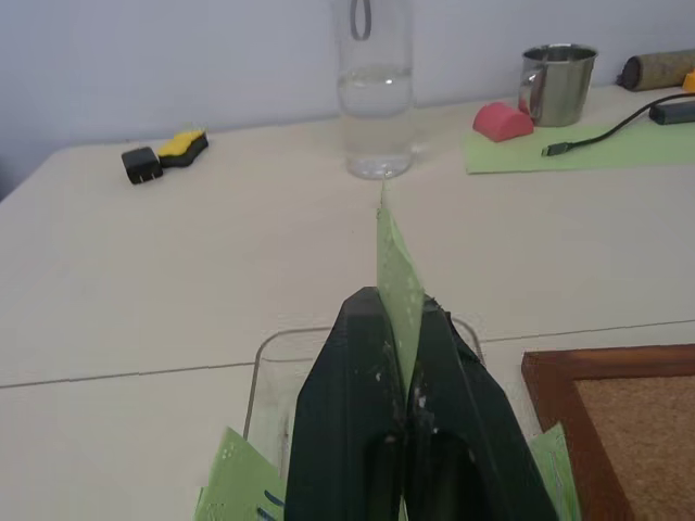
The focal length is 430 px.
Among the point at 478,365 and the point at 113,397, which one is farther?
the point at 113,397

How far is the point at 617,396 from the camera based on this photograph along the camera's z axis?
21.0 cm

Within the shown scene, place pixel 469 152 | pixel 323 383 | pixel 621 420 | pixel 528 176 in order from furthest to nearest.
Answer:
1. pixel 469 152
2. pixel 528 176
3. pixel 621 420
4. pixel 323 383

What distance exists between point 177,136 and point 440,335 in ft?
1.784

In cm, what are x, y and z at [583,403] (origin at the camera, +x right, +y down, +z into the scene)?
(11.5, 6.8, 20.6)

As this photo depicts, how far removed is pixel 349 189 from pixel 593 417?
0.291 metres

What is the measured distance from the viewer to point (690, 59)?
52.8cm

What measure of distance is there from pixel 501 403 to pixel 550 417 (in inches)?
6.44

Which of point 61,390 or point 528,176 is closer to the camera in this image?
point 61,390

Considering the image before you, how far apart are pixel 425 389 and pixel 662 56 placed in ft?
2.205

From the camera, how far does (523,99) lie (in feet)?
1.641

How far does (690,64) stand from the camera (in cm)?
52.8

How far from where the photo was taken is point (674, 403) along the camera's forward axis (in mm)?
204

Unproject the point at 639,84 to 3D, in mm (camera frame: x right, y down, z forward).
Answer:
(375, -232, 541)

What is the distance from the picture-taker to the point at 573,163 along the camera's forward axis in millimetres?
418

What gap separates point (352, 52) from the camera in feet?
1.202

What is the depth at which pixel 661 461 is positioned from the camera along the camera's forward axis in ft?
0.602
